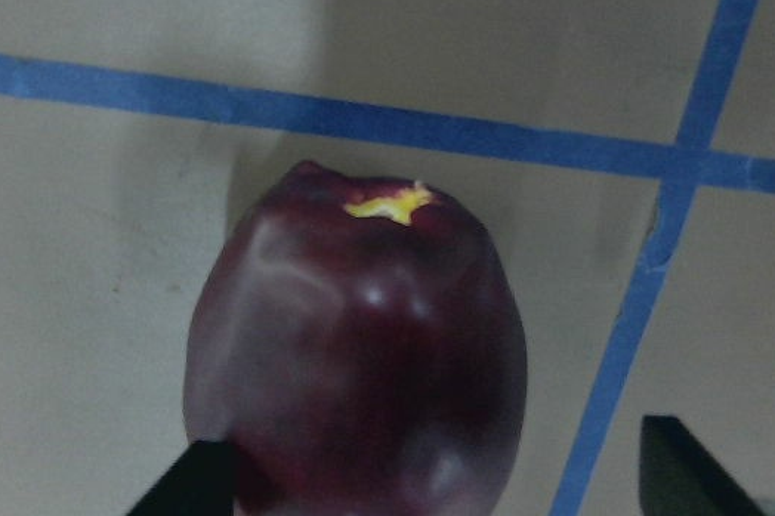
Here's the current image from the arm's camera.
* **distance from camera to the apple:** 5 inches
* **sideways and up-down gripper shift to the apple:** Left by 1 inch and up by 1 inch
